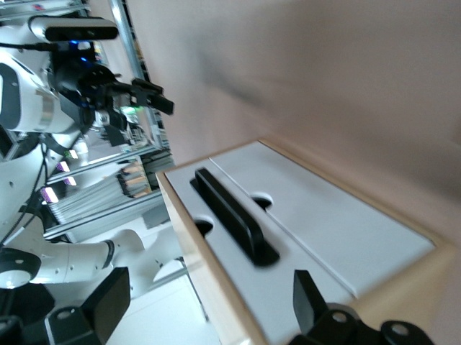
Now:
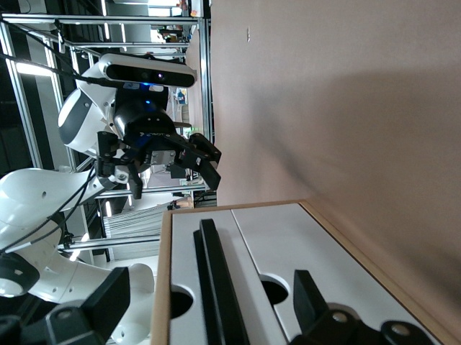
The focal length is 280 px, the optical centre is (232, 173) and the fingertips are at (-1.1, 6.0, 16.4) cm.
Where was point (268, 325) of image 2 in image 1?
[267, 222]
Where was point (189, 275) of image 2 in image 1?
[202, 208]
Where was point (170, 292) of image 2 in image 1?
[194, 223]
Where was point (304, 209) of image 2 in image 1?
[263, 144]
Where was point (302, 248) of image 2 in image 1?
[272, 171]
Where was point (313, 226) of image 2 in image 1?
[274, 154]
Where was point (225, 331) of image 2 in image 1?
[248, 225]
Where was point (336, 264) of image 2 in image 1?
[296, 176]
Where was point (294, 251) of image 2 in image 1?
[267, 175]
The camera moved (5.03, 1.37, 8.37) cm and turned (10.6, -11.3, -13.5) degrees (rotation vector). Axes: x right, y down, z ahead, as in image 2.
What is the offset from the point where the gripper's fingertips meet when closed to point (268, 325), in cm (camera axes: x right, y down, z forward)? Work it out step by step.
In image 1: (267, 222)
Lens distortion: small
Corrected for the turn = (267, 222) rotated by (-10.6, 11.3, 13.5) degrees = (308, 296)
Disparity in x = 308 - 268 = 40 px
Pixels from centre = 308 - 232 = 76 px
Depth = (focal length × move right - pixels from centre × move ahead) / disparity = (280 × 5.03 - 76 × 8.37) / 40 = (1408.4 - 636.12) / 40 = 772.28 / 40 = 19.3 cm
Right of the camera ≈ 2.5 cm
Down from the camera ≈ 10.6 cm
From the fingertips = (right, down, depth) - fingertips = (2.5, 10.6, 19.3) - (-1.1, 6.0, 16.4) = (3.6, 4.6, 2.9) cm
Between the fingers? no
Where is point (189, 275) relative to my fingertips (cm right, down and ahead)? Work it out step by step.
In image 1: (202, 208)
Lens distortion: small
Corrected for the turn = (202, 208) rotated by (-10.6, 11.3, 13.5) degrees = (243, 260)
Disparity in x = 243 - 189 = 54 px
Pixels from centre = 243 - 232 = 11 px
Depth = (focal length × move right - pixels from centre × move ahead) / disparity = (280 × 5.03 - 11 × 8.37) / 54 = (1408.4 - 92.07) / 54 = 1316.33 / 54 = 24.4 cm
Right of the camera = (x - centre x) × depth / focal length = (189 - 232) × 24.4 / 280 = -3.7 cm
Down from the camera = (y - centre y) × depth / focal length = (275 - 173) × 24.4 / 280 = 8.9 cm
From the fingertips = (right, down, depth) - fingertips = (-3.7, 8.9, 24.4) - (-1.1, 6.0, 16.4) = (-2.6, 2.9, 8.0) cm
Between the fingers? no
